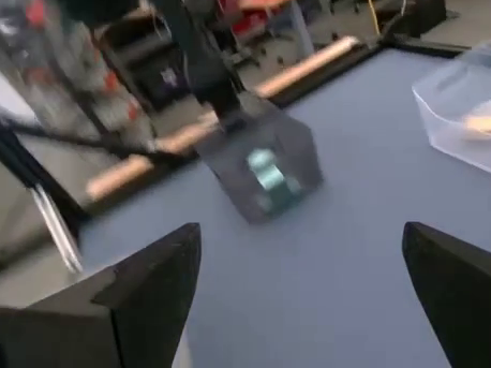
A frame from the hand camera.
Operator: Does the hand's line of travel pass the teal block at 268,177 at a distance of 4 cm or less?
Robot: No
Operator: Still short of the teal block at 268,177 after the jaws advance 57 cm straight ahead?
Robot: No
